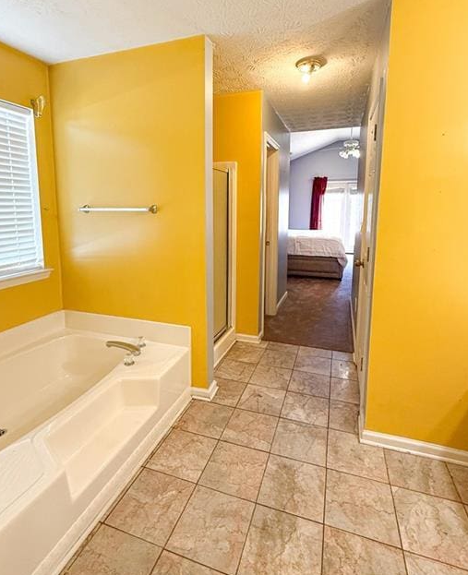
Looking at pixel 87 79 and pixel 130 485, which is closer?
pixel 130 485

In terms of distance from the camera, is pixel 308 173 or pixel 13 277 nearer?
pixel 13 277

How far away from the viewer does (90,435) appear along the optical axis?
5.55 feet

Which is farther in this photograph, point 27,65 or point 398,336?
point 27,65

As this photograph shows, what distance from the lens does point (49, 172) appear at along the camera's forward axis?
2348 millimetres

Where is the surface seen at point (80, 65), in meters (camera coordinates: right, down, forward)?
(-1.04, -1.50, 2.16)

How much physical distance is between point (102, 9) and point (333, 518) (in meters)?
2.64

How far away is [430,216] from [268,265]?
7.84ft

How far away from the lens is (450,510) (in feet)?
4.78

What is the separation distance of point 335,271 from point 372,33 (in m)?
4.27

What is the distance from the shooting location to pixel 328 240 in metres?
5.79

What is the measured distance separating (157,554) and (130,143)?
2171 mm

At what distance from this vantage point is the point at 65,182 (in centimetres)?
237

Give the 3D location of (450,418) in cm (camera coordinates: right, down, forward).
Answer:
(112, 67, 171)

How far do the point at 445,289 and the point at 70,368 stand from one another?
2462 mm

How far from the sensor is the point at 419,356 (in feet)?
5.62

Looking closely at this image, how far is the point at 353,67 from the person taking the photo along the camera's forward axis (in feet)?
7.55

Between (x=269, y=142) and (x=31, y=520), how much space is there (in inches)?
123

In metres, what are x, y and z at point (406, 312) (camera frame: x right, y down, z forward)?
(0.90, 0.13, 1.70)

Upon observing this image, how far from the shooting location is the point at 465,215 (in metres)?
1.51

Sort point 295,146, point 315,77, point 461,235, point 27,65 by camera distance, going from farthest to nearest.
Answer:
1. point 295,146
2. point 315,77
3. point 27,65
4. point 461,235

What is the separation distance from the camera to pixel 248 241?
10.1ft

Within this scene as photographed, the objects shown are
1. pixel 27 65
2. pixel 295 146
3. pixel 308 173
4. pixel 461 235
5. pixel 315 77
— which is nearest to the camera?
pixel 461 235
